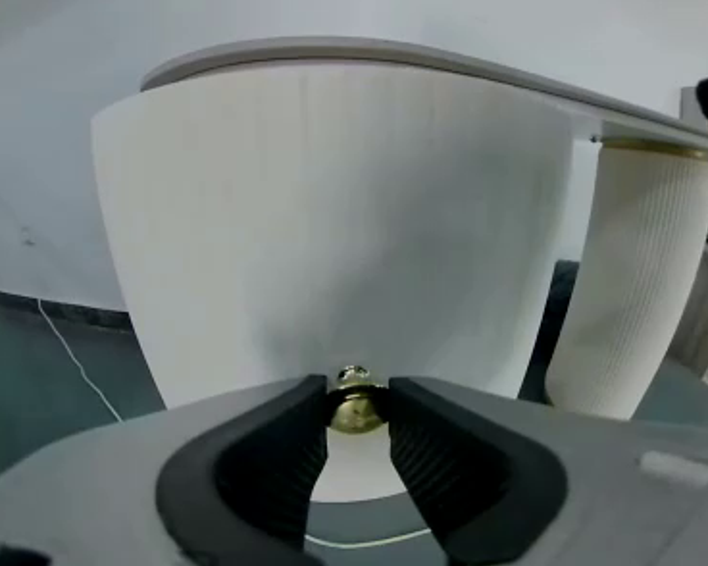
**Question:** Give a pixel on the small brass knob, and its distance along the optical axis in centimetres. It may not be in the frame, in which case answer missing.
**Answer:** (356, 409), 10.2 centimetres

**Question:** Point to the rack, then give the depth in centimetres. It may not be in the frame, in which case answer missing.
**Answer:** missing

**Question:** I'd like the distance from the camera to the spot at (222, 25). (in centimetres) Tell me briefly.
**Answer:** Looks like 60.9 centimetres.

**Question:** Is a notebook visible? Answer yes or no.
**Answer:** No.

